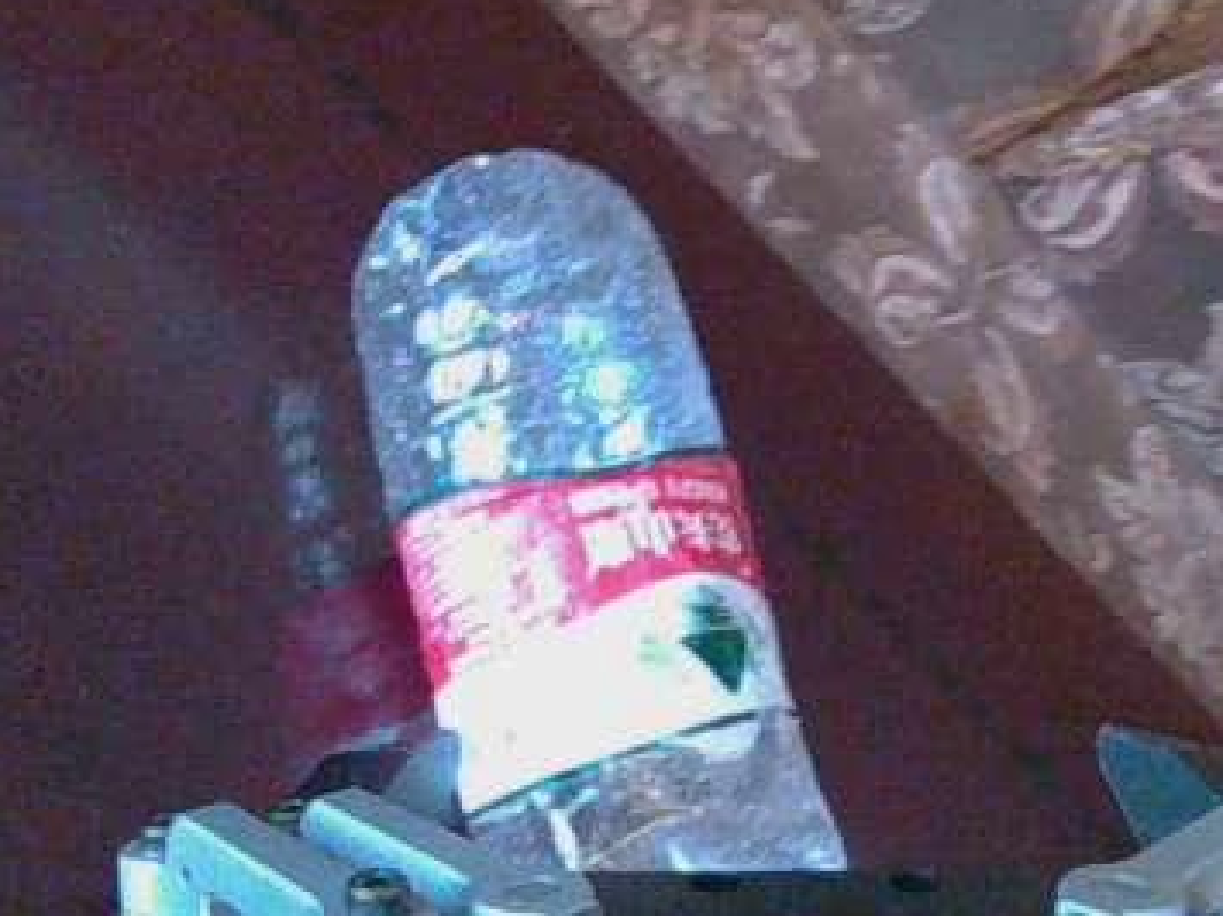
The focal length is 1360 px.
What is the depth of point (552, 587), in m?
0.23
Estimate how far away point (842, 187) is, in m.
1.16
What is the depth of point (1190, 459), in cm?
133.2
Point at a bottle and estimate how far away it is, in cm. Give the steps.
Location: (559, 483)
Edges: (408, 582), (740, 488)
Size in pixels = sqrt((740 - 408)^2 + (582 - 488)^2) = 345 px
Real size ≈ 6.2 cm
Distance from the camera = focal length * real size / size in pixels = 1360 * 6.2 / 345 = 24.4 cm
